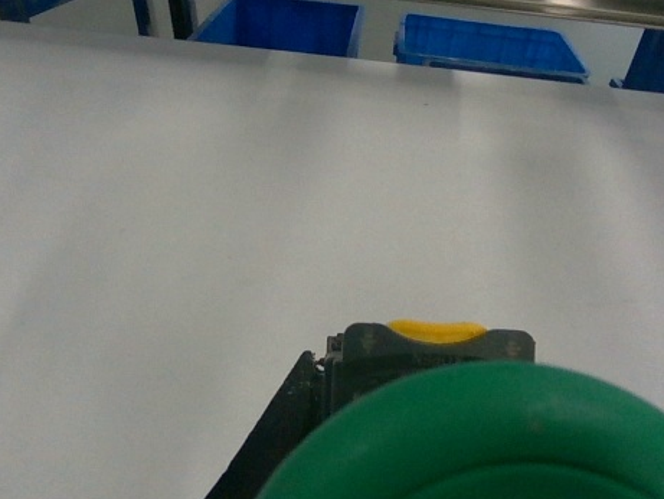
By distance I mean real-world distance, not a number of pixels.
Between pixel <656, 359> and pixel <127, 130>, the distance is 424 millimeters.
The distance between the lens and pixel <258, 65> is 559 millimeters.
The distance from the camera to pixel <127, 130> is 478 millimeters.
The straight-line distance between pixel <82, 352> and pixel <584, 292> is 318 millimeters.
